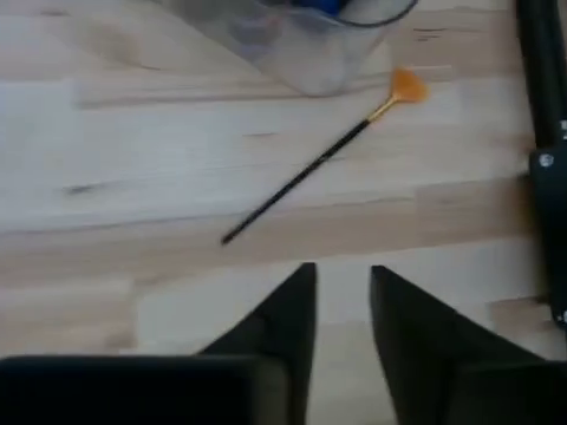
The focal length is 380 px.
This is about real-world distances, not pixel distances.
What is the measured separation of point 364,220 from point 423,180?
0.053 m

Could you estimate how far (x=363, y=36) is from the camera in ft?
0.904

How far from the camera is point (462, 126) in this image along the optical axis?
27.4cm

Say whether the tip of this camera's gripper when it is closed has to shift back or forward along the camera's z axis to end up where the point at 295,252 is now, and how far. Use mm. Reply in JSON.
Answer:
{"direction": "forward", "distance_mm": 150}

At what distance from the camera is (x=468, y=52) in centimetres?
28.1

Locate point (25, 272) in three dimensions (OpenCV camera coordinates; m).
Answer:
(-0.159, 0.037, 0.247)

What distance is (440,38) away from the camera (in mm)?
280

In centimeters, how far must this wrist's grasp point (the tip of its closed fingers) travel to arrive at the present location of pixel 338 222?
15.6

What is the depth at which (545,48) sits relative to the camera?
0.267 meters

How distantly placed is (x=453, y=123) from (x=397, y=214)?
81 millimetres

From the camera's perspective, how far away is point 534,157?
0.825ft

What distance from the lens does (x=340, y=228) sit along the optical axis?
26.2cm

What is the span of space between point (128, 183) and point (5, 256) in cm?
8.5

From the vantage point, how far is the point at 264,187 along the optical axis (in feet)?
0.858

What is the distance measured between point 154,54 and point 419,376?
0.866 feet

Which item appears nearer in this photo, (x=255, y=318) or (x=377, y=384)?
(x=255, y=318)

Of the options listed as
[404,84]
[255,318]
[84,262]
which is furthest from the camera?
[404,84]

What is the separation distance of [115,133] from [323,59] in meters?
0.150

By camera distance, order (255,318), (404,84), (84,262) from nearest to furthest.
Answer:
(255,318)
(84,262)
(404,84)

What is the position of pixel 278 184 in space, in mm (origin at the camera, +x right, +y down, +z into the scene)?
(-3, -19, 262)

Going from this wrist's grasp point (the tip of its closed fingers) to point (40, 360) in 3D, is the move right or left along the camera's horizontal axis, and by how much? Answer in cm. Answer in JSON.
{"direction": "left", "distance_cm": 4.1}

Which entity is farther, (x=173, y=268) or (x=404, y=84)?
(x=404, y=84)

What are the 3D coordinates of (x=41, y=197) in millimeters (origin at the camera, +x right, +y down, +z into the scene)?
(-152, -9, 252)

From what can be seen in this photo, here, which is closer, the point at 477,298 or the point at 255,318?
the point at 255,318

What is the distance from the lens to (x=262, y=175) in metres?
0.262

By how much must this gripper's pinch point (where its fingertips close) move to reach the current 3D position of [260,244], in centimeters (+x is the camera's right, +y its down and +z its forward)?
(-3.3, 0.2, 15.0)

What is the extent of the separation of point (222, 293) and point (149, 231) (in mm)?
62
